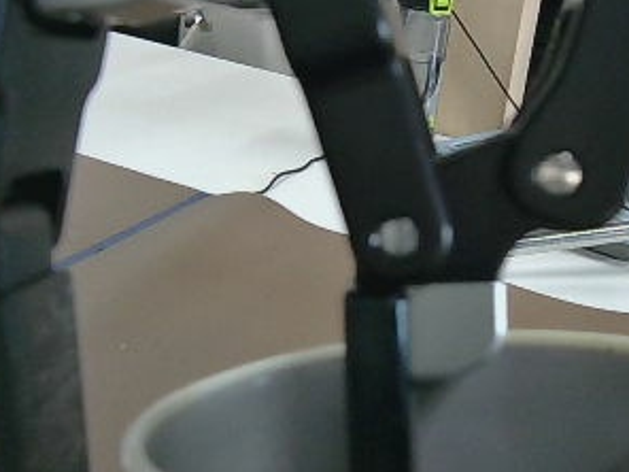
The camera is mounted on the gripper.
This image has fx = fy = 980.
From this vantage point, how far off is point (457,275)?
~11.9 centimeters

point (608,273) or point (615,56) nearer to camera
point (615,56)

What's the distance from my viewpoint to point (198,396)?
~14.4 centimeters

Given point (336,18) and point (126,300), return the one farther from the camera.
point (126,300)

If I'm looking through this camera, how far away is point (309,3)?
~11.2 centimeters

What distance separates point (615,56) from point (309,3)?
~3.6 centimeters

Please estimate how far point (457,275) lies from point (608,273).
~85.4 centimeters

